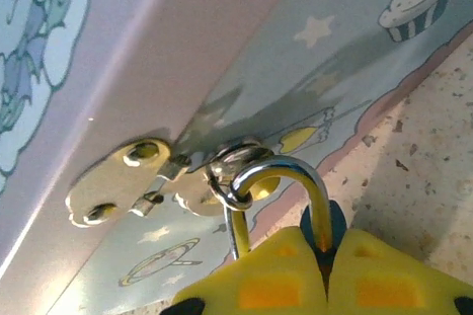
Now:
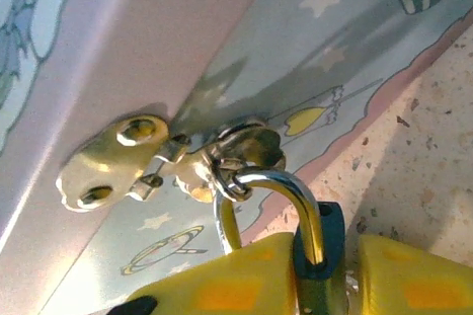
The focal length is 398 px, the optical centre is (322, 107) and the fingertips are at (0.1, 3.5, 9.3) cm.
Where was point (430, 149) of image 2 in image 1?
[428, 193]
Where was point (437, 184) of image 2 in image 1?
[434, 228]
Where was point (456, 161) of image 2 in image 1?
[454, 207]
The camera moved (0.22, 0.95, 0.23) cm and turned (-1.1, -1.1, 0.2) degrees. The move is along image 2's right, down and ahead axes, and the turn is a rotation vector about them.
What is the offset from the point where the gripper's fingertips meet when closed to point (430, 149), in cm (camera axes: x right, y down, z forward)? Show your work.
Same point in image 1: (428, 193)
Lens distortion: small
Corrected for the turn = (428, 193) rotated by (1.1, 1.1, -0.2) degrees = (436, 185)
Disparity in y = 185 - 149 = 36 px
Pixels from centre = 185 - 107 = 78 px
Depth = (focal length * move down - pixels from centre * move ahead) / disparity = (398 * 0.95 - 78 * 0.23) / 36 = (378.1 - 17.94) / 36 = 360.16 / 36 = 10.0 cm
Right of the camera = (x - centre x) * depth / focal length = (430 - 322) * 10.0 / 398 = 2.7 cm
Down from the camera = (y - centre y) * depth / focal length = (149 - 107) * 10.0 / 398 = 1.1 cm
Offset = (right, down, depth) - fingertips = (2.7, 1.1, 10.0) - (0.1, 3.5, 9.3) = (2.6, -2.4, 0.7) cm
If I closed now, would that point be between the fingertips? no
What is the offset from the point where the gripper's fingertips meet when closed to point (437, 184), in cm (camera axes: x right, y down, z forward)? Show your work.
Same point in image 1: (434, 228)
Lens distortion: small
Corrected for the turn = (434, 228) rotated by (1.1, 1.1, -0.2) degrees = (442, 220)
Disparity in y = 220 - 184 = 36 px
Pixels from centre = 220 - 107 = 113 px
Depth = (focal length * move down - pixels from centre * move ahead) / disparity = (398 * 0.95 - 113 * 0.23) / 36 = (378.1 - 25.99) / 36 = 352.11 / 36 = 9.8 cm
Right of the camera = (x - centre x) * depth / focal length = (437 - 322) * 9.8 / 398 = 2.8 cm
Down from the camera = (y - centre y) * depth / focal length = (184 - 107) * 9.8 / 398 = 1.9 cm
Offset = (right, down, depth) - fingertips = (2.8, 1.9, 9.8) - (0.1, 3.5, 9.3) = (2.7, -1.6, 0.5) cm
If I closed now, would that point be between the fingertips? maybe
